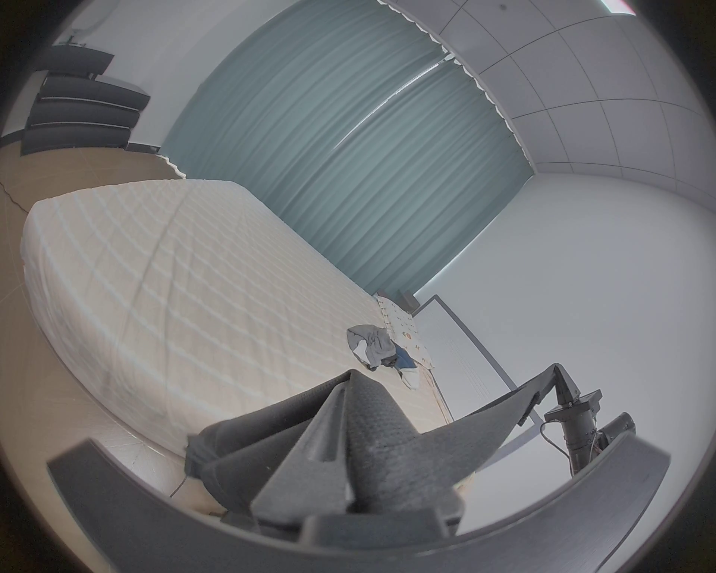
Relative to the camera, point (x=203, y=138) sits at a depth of 130 centimeters.
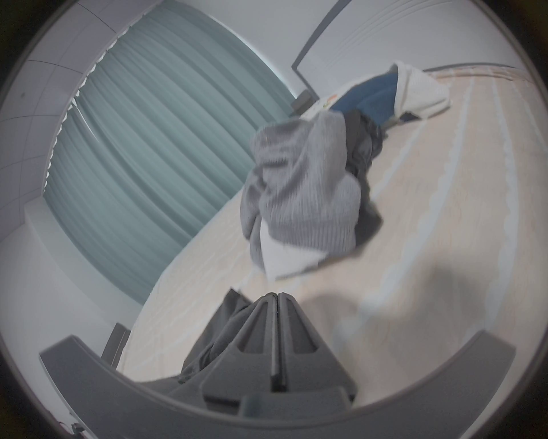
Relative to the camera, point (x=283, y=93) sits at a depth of 114 centimeters.
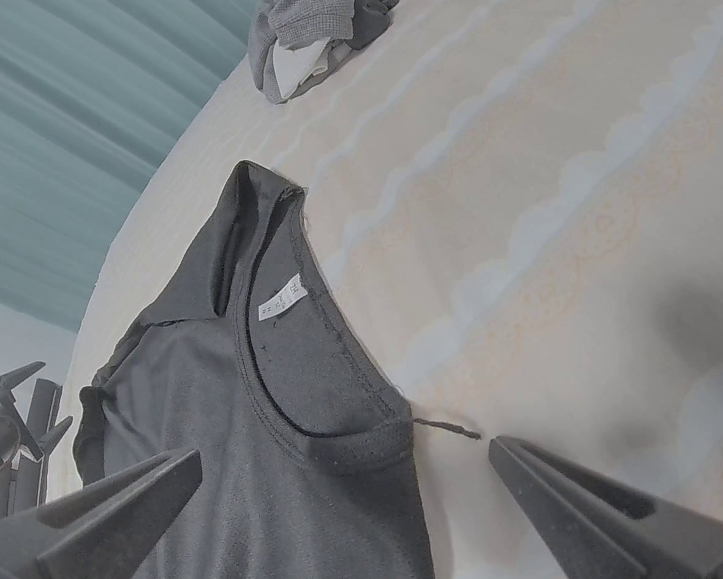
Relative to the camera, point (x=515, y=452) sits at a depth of 8 centimeters.
